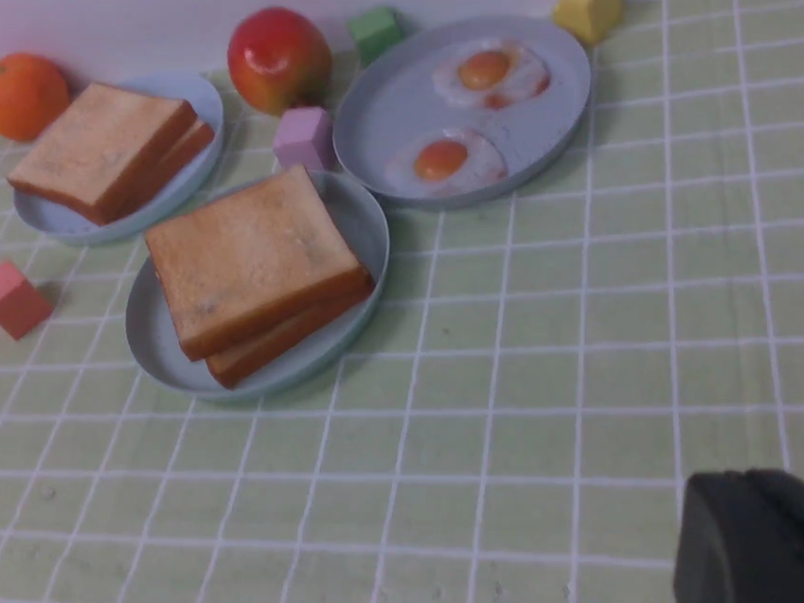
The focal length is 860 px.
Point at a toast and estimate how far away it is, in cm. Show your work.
Pixel: (256, 258)
Edge pixels: (166, 298), (335, 226)
Size in pixels = √((335 − 166)² + (298 − 226)²) = 184 px
Actual size ≈ 11.4 cm
Distance from the camera = focal length × actual size ÷ size in pixels = 860 × 11.4 ÷ 184 = 53.3 cm
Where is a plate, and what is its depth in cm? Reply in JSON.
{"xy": [45, 216], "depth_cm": 70.2}
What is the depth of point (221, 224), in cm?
56.5
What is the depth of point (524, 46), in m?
0.637
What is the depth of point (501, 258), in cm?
53.3
